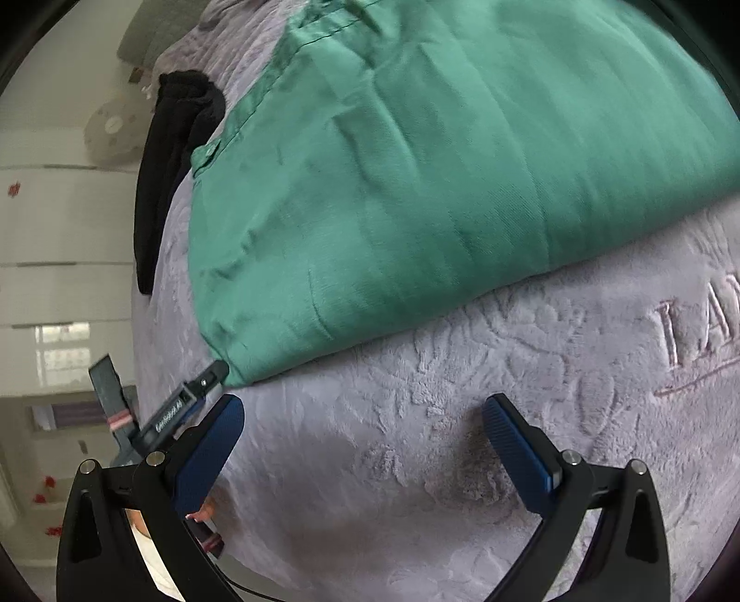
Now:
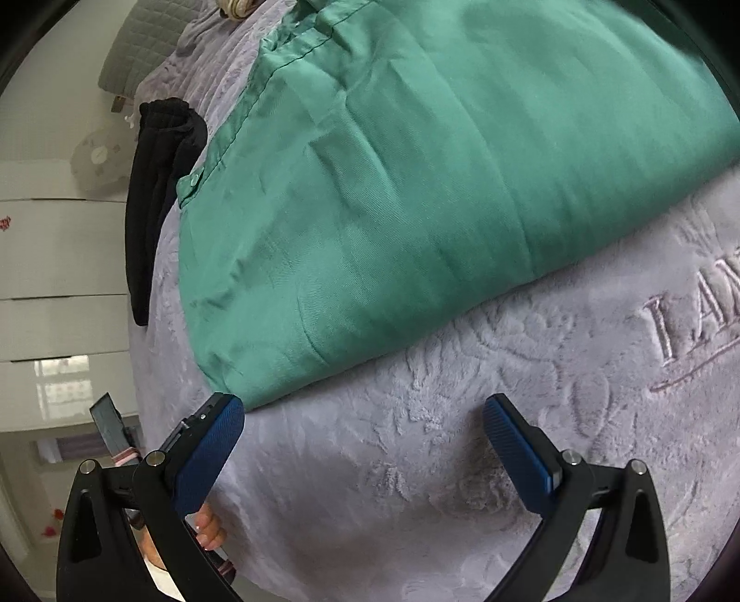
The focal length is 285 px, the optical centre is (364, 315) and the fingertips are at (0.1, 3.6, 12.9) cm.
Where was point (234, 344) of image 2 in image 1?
[240, 315]
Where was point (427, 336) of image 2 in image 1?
[437, 319]
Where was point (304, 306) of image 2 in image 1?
[314, 278]
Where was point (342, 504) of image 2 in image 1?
[336, 485]
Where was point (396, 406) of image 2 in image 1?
[399, 387]
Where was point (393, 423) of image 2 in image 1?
[395, 405]
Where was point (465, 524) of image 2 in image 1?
[459, 514]
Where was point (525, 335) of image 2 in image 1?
[535, 326]
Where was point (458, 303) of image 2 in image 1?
[473, 286]
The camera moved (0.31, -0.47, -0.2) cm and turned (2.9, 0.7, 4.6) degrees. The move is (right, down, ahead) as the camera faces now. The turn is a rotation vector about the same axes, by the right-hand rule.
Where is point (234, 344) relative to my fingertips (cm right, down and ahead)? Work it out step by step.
In image 1: (240, 315)
Lens distortion: small
Without the rotation = (240, 315) rotated by (-2.9, -0.7, -4.6) degrees = (237, 340)
Shift in y = 340 - 344 = -4 px, too small to triangulate
Depth ≈ 21.8 cm
Right of the camera ≈ -10.8 cm
Down from the camera ≈ 2.4 cm
From the fingertips = (right, down, depth) - fingertips = (-10.8, 2.4, 21.8) - (0.1, 3.6, 12.9) = (-10.9, -1.2, 8.9) cm
Between the fingers? no
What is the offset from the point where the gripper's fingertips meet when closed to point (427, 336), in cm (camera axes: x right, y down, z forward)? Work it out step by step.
In image 1: (437, 319)
Lens distortion: small
Without the rotation = (437, 319) rotated by (-2.9, -0.7, -4.6) degrees = (434, 328)
Shift in y = 328 - 336 = -8 px, too small to triangulate
Depth ≈ 14.1 cm
Right of the camera = (x - centre x) · depth / focal length = (427 - 364) · 14.1 / 285 = 3.1 cm
Down from the camera = (y - centre y) · depth / focal length = (336 - 315) · 14.1 / 285 = 1.0 cm
From the fingertips = (right, down, depth) - fingertips = (3.1, 1.0, 14.1) - (0.1, 3.6, 12.9) = (3.0, -2.6, 1.2) cm
Between the fingers? no
